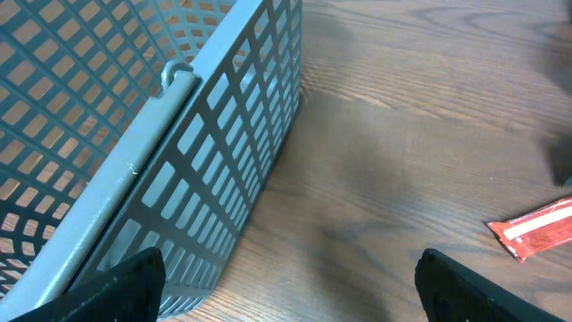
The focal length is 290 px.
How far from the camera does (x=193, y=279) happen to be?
0.842 ft

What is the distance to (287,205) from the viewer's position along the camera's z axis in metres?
0.396

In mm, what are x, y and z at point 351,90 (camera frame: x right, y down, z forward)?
(106, -118, 485)

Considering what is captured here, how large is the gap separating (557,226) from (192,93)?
434 mm

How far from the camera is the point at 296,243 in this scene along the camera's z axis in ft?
1.213

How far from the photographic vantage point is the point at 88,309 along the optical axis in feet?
0.205

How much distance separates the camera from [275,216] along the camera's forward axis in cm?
39.1

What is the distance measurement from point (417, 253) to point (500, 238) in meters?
0.100

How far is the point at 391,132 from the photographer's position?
0.434m

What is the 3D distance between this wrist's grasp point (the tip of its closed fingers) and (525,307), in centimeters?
6.2

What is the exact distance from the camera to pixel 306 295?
339mm

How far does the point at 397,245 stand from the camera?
0.354m

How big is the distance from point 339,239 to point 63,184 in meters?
0.356

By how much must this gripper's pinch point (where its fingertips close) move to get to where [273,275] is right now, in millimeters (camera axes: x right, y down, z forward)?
(-18, 106, 259)

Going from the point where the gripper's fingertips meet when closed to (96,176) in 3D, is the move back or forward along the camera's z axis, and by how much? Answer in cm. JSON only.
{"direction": "forward", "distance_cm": 1.9}

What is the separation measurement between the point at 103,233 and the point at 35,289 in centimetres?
2.5

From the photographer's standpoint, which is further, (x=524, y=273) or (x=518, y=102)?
(x=518, y=102)

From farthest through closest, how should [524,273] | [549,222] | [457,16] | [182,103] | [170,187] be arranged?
[457,16]
[549,222]
[524,273]
[170,187]
[182,103]

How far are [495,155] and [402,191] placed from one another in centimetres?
14.3

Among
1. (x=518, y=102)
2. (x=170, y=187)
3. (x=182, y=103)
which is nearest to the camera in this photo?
(x=182, y=103)

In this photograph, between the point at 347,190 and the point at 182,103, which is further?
the point at 347,190

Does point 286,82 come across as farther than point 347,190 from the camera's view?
No

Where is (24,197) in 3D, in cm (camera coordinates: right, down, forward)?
(-30.0, 4.1, 32.6)

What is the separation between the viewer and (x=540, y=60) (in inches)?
18.51

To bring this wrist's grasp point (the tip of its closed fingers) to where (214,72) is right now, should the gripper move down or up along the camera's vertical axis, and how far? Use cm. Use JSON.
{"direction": "up", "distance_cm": 8.2}

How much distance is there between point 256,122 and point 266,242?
0.561 feet

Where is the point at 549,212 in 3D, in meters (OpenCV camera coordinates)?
(0.320, 0.062, 0.352)
